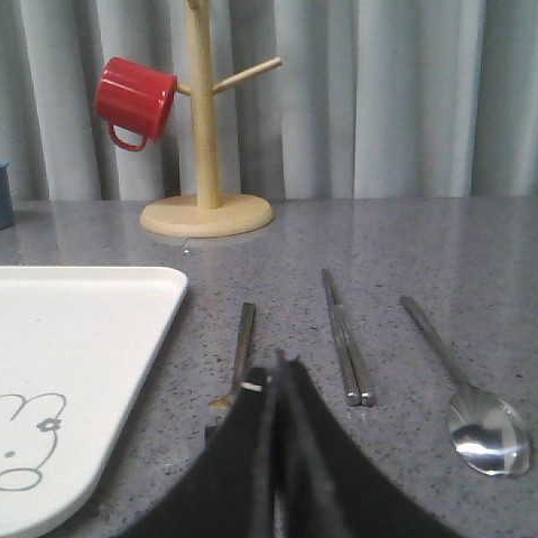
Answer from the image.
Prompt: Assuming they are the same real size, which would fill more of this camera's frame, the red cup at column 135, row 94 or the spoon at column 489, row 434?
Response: the spoon

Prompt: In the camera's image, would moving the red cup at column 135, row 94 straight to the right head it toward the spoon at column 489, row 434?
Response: yes

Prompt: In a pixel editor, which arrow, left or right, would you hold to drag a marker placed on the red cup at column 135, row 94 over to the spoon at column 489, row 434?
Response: right

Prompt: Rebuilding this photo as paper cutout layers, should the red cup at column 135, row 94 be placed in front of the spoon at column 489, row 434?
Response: no

